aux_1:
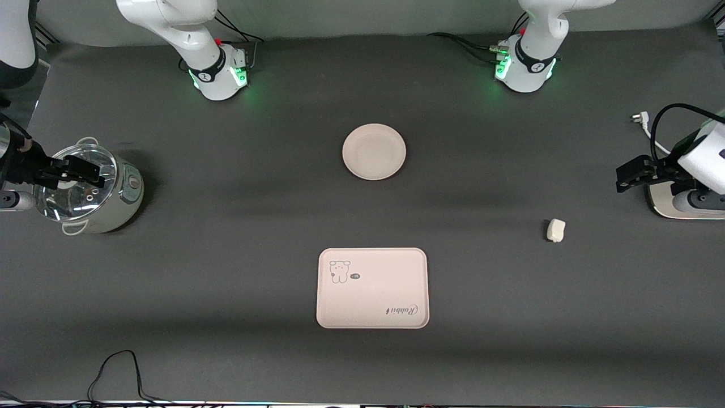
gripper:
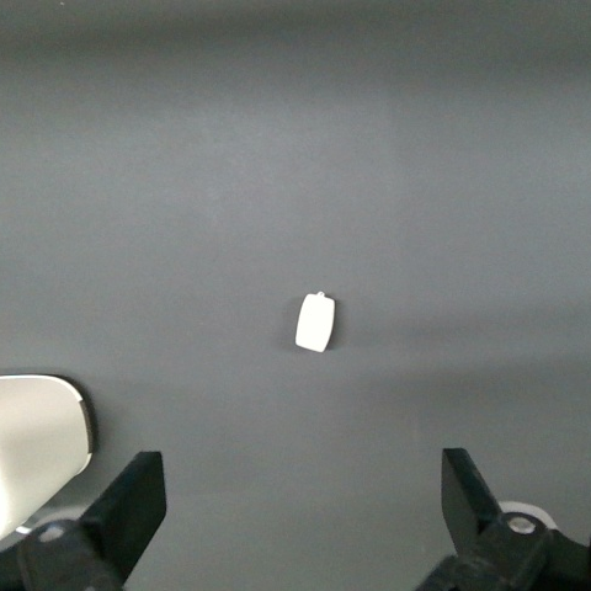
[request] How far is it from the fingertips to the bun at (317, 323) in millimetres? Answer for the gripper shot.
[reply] 396mm in a straight line.
